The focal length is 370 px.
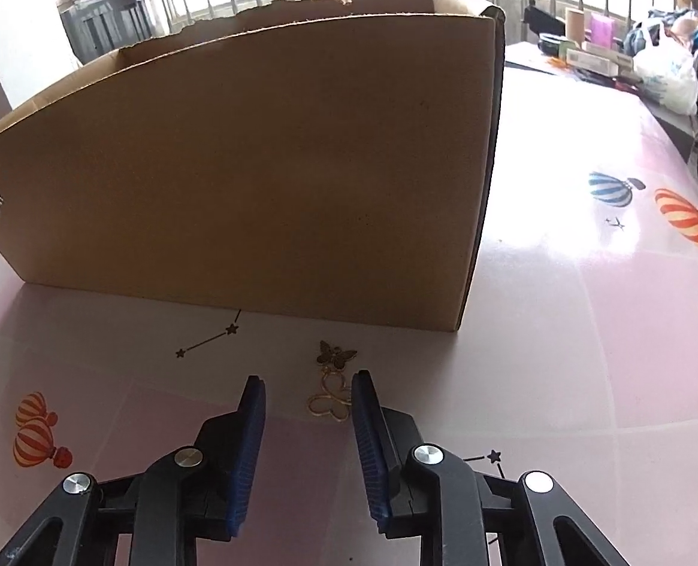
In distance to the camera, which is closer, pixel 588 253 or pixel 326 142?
pixel 326 142

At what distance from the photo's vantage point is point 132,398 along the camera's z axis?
13.0 cm

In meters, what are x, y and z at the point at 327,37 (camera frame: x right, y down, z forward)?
(-0.003, -0.053, 0.067)

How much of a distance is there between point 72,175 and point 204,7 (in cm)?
218.6

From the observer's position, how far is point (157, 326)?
157mm

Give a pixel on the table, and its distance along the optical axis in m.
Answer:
(600,325), 0.137 m

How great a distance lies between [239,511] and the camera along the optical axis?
0.07 metres

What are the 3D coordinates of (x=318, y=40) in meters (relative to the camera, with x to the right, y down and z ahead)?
(-0.005, -0.053, 0.067)

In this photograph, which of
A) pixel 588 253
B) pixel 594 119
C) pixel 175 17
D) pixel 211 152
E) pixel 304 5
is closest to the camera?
pixel 211 152

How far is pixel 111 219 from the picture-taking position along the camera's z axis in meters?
0.13

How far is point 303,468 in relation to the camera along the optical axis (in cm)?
11.0

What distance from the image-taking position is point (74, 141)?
0.317 feet

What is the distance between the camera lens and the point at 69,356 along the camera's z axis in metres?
0.15

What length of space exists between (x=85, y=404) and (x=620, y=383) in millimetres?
232

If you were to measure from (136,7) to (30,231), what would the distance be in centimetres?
150.6

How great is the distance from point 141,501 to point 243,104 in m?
0.09

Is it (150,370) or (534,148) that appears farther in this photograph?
(534,148)

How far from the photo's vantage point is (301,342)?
0.480 ft
